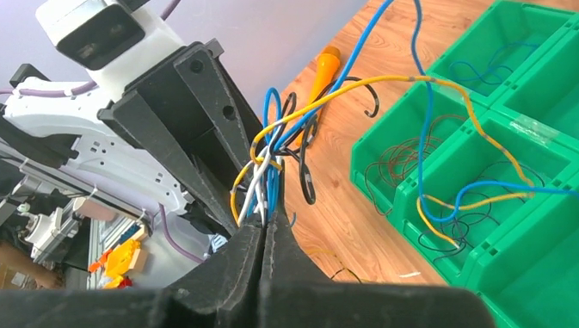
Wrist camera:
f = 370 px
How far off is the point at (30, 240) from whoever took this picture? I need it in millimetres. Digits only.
1356
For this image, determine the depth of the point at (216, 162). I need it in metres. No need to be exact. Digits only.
0.26
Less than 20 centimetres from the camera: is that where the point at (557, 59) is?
no
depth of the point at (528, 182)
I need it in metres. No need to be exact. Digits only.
0.44
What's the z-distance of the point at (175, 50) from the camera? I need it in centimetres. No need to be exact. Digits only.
23
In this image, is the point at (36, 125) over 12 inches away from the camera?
yes
